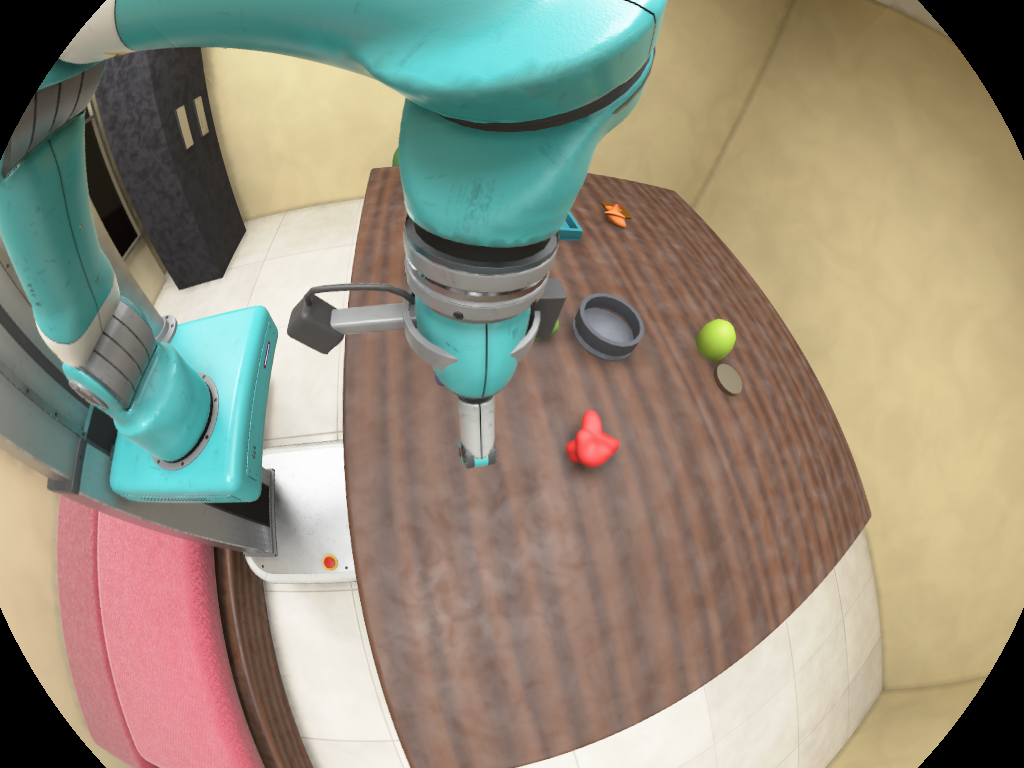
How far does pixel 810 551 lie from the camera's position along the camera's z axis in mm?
402

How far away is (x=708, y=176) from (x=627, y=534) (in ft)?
11.107

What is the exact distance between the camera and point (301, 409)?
3.933 feet

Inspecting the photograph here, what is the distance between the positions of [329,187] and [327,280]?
926 mm

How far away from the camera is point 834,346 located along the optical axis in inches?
62.78

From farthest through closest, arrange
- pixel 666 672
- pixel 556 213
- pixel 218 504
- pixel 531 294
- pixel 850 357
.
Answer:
pixel 850 357 > pixel 218 504 > pixel 666 672 > pixel 531 294 > pixel 556 213

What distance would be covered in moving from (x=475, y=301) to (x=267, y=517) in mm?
1015

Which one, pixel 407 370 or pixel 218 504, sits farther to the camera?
pixel 218 504

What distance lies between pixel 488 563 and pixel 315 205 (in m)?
2.606

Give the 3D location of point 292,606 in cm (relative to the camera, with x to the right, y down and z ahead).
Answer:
(-76.5, 77.5, 81.5)

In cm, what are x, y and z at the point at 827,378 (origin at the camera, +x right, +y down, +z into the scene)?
(228.6, -4.0, 168.1)

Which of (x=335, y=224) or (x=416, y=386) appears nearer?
(x=416, y=386)

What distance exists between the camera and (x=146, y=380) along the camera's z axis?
0.690ft

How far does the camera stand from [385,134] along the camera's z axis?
1.663 m

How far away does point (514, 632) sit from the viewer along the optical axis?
313 mm

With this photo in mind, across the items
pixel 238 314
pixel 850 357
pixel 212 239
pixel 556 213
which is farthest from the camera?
pixel 850 357

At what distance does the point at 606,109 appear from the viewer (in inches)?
2.58

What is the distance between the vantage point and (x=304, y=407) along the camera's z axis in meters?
1.206

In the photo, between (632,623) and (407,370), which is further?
(407,370)

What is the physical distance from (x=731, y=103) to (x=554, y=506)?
130.37 inches

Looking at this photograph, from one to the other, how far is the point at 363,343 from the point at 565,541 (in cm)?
40.0

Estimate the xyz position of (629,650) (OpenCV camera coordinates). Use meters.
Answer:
(0.147, 0.334, 0.311)

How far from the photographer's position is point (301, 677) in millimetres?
679
